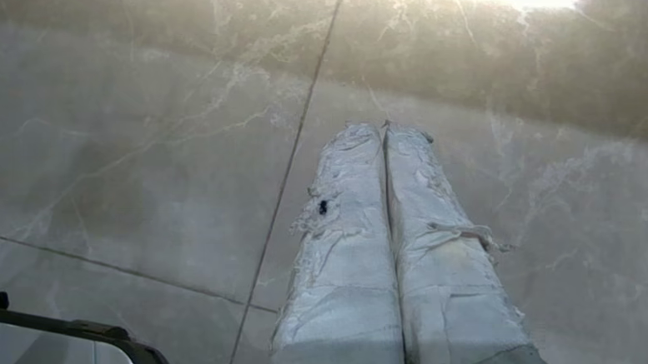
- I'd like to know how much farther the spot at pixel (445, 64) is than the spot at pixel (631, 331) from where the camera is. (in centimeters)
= 13.5
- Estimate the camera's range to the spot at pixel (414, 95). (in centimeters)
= 75.8
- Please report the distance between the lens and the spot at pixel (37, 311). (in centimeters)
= 70.2
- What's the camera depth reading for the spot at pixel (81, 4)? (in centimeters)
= 85.1
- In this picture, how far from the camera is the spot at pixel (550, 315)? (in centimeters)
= 64.9
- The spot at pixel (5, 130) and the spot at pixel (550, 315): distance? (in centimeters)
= 79.1
